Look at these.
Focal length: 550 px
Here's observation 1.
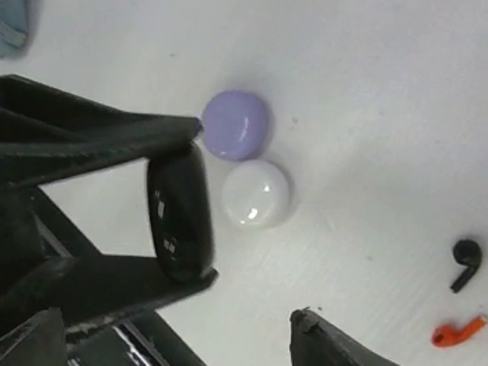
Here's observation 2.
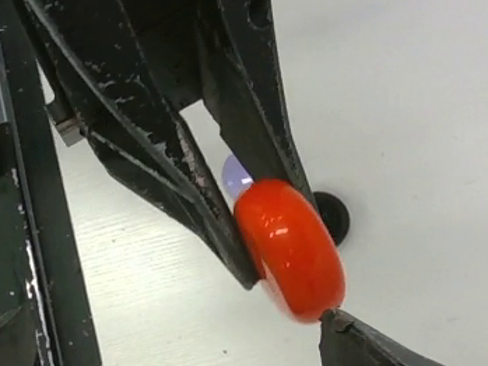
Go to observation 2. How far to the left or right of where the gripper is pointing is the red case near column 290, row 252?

Right 3.3 cm.

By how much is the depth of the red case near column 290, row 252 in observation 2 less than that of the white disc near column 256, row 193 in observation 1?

21.1 cm.

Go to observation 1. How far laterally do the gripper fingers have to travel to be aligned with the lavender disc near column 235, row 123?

Right 3.9 cm.

